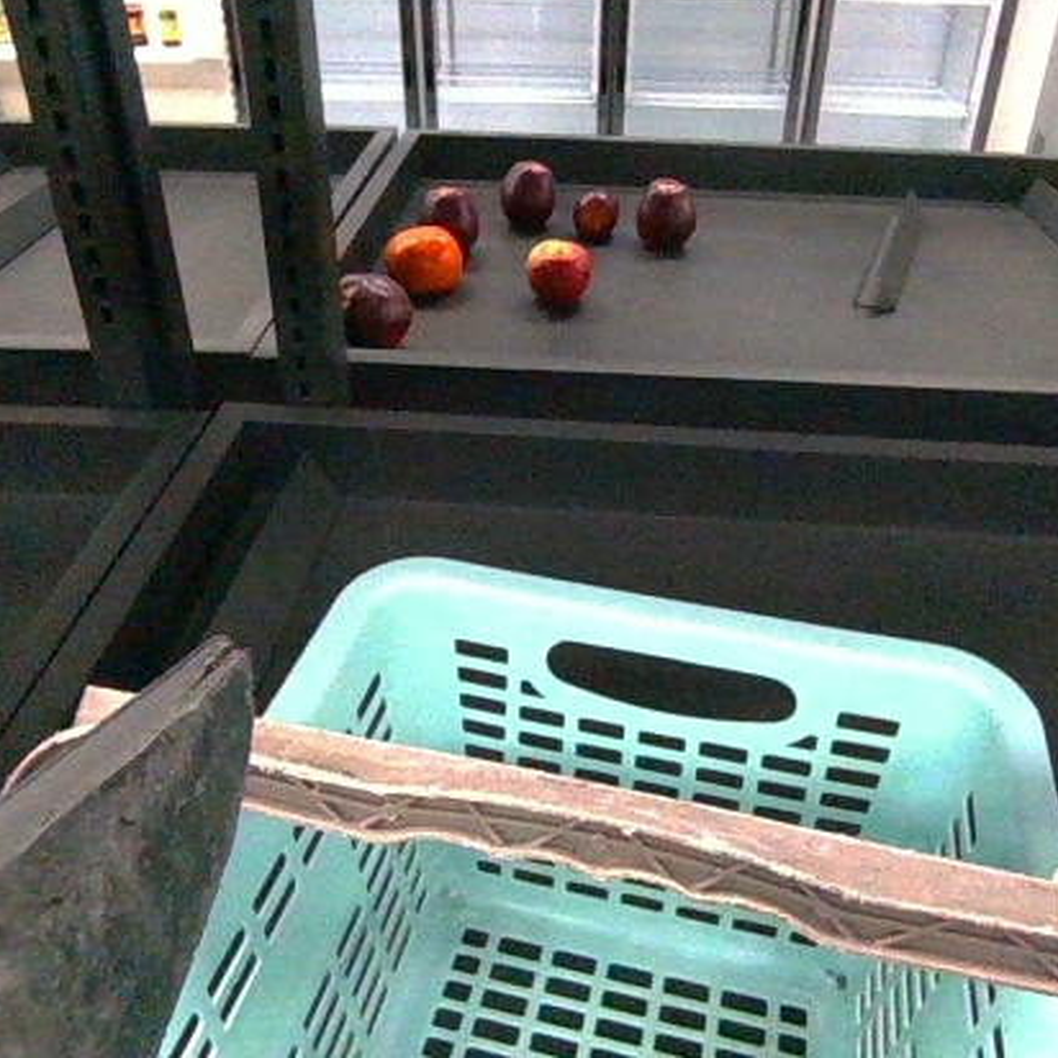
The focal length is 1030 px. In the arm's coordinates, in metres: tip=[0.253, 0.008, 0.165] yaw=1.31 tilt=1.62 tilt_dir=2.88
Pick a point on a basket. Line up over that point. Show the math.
Basket: pixel (347, 948)
Where the gripper would land: below the picture
Offset right in the picture ≈ -0.094 m
Offset up in the picture ≈ 0.207 m
Picture right, in the arm's axes = (cos(yaw), sin(yaw)) = (cos(1.31), sin(1.31)) = (0.258, 0.966)
Picture up, in the arm's axes = (-sin(yaw), cos(yaw)) = (-0.966, 0.258)
Move = offset right * picture right + offset up * picture up = -0.094 * (0.258, 0.966) + 0.207 * (-0.966, 0.258) = (-0.224, -0.037) m
Goal = tip + move = (0.253, 0.008) + (-0.224, -0.037) = (0.029, -0.029) m
Length of the move = sqrt((-0.224)^2 + (-0.037)^2) = 0.227 m
Lined up to begin with (within 0.02 m)? 0.227 >= 0.02, so no
